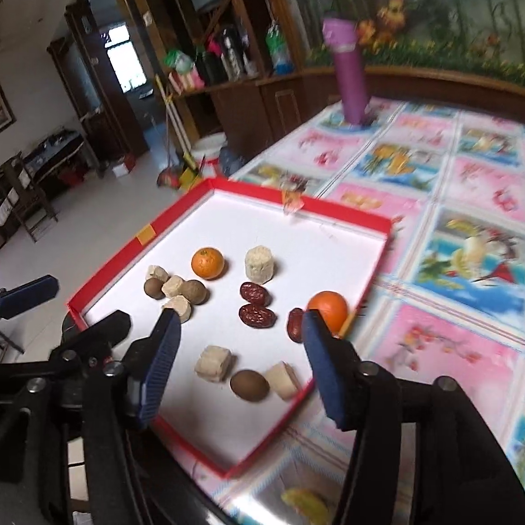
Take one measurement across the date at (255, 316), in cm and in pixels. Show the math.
Actual span ≈ 3.1 cm
Edges: (239, 312), (275, 321)
Span in pixels = √((275 - 239)² + (321 - 312)²) = 37 px
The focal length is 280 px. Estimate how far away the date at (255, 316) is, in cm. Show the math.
Depth = focal length × actual span / span in pixels = 280 × 3.1 / 37 = 23.5 cm
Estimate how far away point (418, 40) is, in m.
0.818
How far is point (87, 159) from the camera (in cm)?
337.7
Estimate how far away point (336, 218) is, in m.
0.288
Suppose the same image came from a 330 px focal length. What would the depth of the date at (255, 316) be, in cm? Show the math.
Depth = focal length × actual span / span in pixels = 330 × 3.1 / 37 = 27.6 cm
